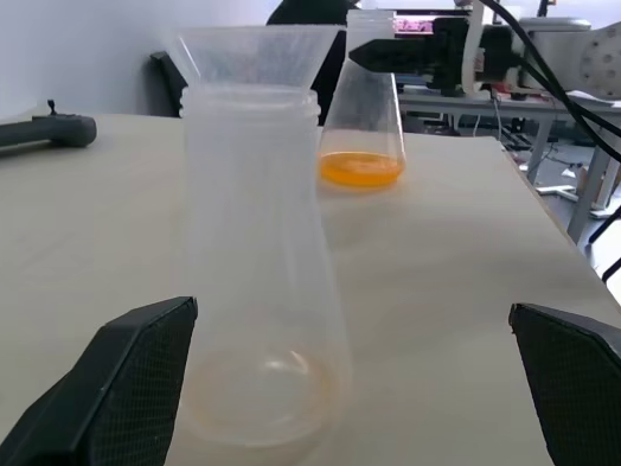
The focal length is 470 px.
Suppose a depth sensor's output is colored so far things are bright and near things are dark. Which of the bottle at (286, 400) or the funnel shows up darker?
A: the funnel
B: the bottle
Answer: A: the funnel
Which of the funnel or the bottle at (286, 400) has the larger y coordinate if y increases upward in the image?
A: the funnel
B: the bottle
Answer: A: the funnel
